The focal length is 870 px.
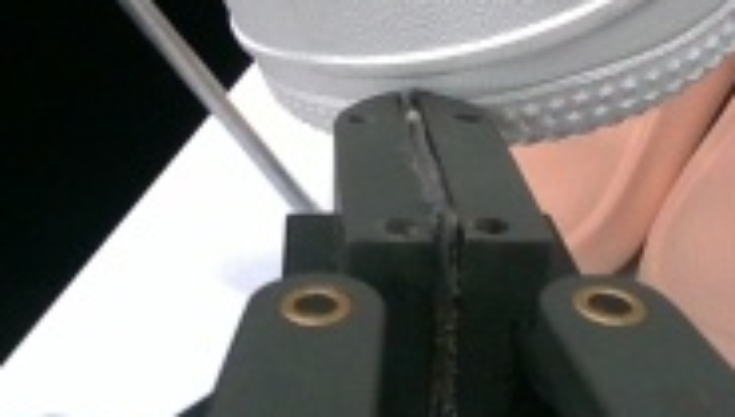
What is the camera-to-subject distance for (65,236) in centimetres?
119.5

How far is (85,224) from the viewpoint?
1.21 meters

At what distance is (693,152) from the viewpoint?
329 mm

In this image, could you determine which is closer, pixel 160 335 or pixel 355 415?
pixel 355 415

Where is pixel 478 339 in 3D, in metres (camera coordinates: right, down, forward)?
(0.010, 0.012, 0.083)

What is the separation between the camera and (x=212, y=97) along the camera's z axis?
35.1 cm

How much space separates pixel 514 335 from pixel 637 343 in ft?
0.05

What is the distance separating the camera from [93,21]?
1.14 m

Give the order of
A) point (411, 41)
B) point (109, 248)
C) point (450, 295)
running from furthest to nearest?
1. point (109, 248)
2. point (411, 41)
3. point (450, 295)

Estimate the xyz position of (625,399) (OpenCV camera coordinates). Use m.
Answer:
(0.018, 0.013, 0.063)

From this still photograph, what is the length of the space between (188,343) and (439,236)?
14.29 inches

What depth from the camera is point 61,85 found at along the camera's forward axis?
113.6 cm

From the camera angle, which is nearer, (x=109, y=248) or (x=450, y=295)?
(x=450, y=295)

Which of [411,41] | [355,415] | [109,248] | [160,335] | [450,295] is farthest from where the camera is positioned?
[109,248]

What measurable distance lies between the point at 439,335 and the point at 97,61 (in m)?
1.16

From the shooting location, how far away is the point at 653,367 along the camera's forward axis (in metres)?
0.07

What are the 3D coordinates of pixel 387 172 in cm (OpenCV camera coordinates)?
(0.2, -0.4, 9.3)

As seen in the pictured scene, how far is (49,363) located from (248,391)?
449 mm

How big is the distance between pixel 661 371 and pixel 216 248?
0.41 meters

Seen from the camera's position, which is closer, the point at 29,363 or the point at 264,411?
the point at 264,411

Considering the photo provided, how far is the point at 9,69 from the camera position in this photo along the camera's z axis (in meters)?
1.09

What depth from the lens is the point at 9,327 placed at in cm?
118.0
